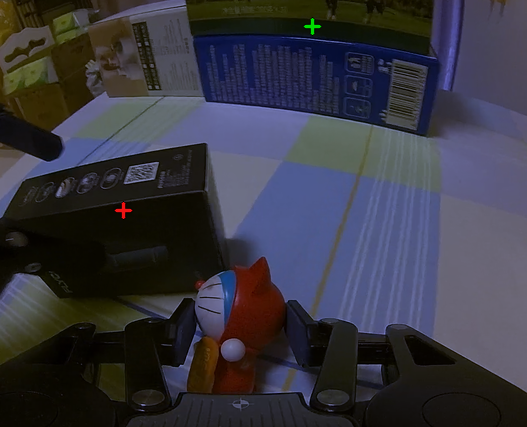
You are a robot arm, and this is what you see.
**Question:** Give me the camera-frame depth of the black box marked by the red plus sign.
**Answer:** Around 141 millimeters.

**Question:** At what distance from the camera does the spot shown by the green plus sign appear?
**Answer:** Roughly 285 millimeters.

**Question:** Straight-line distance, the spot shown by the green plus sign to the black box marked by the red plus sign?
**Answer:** Just about 269 millimeters.

